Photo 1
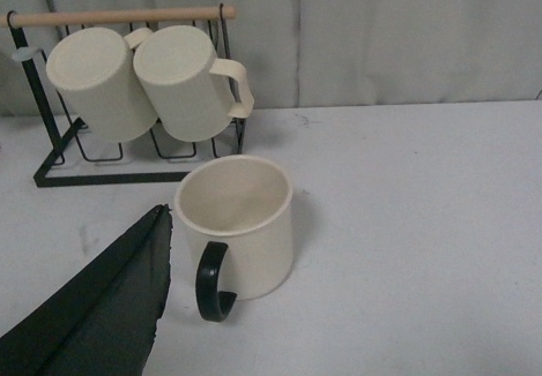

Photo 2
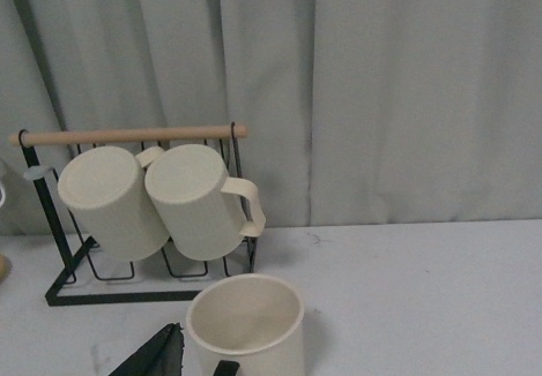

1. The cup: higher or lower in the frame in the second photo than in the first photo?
lower
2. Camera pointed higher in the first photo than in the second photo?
no
